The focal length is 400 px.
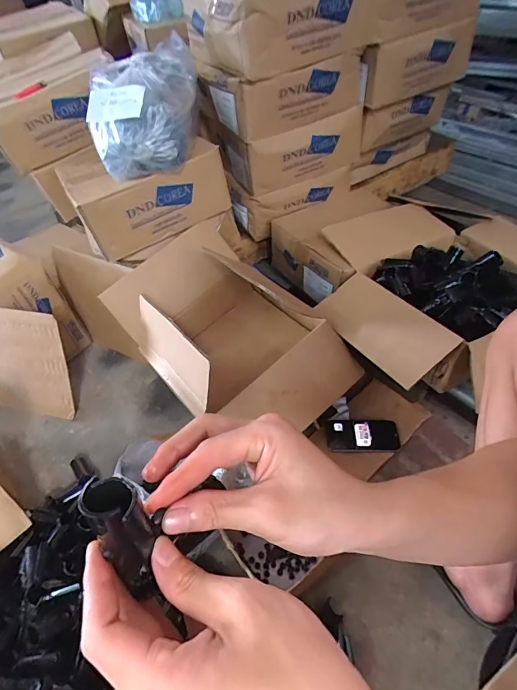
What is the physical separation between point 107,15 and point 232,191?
3.185 ft

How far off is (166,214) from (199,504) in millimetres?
774

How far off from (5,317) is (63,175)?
0.363 metres

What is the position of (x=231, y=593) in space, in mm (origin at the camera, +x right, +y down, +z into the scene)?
(-13, 123, 197)

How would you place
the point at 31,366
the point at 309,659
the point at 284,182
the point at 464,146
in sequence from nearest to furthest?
1. the point at 309,659
2. the point at 31,366
3. the point at 284,182
4. the point at 464,146

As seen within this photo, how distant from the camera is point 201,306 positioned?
0.993m

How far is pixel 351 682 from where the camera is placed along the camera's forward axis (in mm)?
179

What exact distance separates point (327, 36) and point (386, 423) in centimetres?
83.8

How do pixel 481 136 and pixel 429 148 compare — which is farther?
pixel 481 136

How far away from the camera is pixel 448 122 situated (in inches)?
66.69

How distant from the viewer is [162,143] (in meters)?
0.784

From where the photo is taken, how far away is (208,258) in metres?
0.960

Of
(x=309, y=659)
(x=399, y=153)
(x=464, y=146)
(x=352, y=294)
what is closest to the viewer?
(x=309, y=659)

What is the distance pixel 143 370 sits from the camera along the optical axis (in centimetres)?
103.5

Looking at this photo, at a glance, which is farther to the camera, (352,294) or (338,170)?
(338,170)

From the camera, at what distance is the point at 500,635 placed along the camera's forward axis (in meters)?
0.589

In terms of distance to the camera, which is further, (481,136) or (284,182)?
(481,136)

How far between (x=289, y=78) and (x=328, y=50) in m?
0.107

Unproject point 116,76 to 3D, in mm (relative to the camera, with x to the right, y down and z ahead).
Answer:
(-299, -566, 836)

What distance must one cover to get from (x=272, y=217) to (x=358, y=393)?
0.512 m

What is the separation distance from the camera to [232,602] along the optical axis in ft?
0.634

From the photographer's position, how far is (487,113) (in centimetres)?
179.3

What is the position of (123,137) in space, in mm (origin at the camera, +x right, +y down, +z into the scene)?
(-264, -404, 773)
